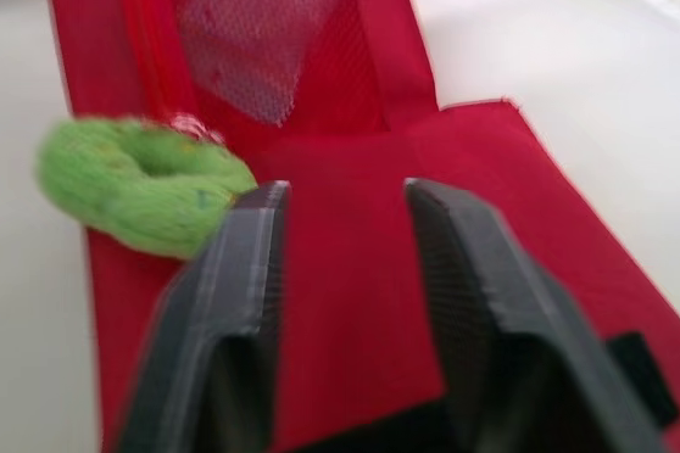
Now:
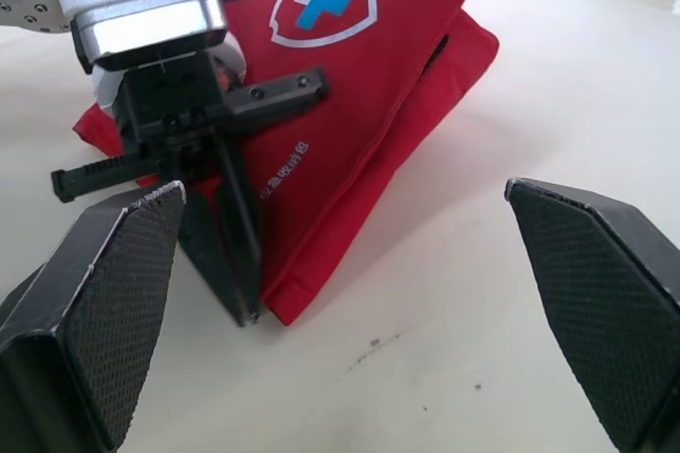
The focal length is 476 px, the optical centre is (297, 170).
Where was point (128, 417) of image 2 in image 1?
on the gripper
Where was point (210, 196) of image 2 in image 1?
out of view
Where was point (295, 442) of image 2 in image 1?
out of view
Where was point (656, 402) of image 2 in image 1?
on the gripper
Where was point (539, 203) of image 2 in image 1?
on the gripper
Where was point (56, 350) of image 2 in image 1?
on the gripper
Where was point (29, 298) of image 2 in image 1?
on the gripper
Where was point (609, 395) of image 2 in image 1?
on the gripper
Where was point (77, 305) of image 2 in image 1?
on the gripper
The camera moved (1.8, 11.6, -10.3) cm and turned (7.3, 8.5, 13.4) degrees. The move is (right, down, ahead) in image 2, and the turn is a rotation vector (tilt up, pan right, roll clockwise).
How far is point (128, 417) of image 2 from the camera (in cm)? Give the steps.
Match in image 1: it moves with the camera, so can't triangulate
Estimated depth ≈ 7.1 cm
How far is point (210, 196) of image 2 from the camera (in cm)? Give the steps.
Match in image 1: out of view, so can't triangulate
Estimated depth ≈ 19.6 cm
